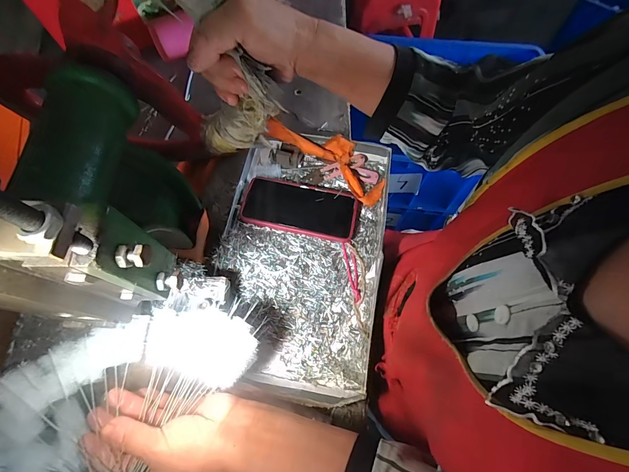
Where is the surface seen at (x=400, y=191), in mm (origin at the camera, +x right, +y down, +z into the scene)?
(245, -125, 923)

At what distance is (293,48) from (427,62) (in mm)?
142

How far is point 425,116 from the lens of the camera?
12.97 inches

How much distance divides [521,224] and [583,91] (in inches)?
4.26

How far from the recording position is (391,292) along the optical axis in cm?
45.2

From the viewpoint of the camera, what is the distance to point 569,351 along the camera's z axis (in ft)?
0.537

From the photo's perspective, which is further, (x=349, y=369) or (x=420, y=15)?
(x=420, y=15)

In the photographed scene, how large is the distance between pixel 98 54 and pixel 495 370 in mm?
377

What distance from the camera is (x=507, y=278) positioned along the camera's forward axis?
21.5cm

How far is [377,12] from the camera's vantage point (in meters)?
0.991

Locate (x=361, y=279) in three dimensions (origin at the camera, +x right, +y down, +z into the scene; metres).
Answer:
(0.064, 0.059, 0.441)

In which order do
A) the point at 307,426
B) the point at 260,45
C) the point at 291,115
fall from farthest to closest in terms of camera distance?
the point at 291,115, the point at 307,426, the point at 260,45

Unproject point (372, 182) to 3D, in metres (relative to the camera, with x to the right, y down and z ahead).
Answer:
(0.088, -0.082, 0.495)

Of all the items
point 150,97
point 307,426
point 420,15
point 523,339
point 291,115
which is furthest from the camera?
point 420,15

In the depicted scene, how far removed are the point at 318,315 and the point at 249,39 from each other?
313 mm

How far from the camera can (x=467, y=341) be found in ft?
0.821

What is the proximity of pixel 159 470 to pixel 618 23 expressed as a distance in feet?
1.462

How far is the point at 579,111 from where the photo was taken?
0.218 meters

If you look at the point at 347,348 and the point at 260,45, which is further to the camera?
the point at 347,348

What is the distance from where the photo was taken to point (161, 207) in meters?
0.398

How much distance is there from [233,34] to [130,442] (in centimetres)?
32.3

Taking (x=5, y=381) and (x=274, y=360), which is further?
(x=274, y=360)

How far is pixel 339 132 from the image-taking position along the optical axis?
0.546m
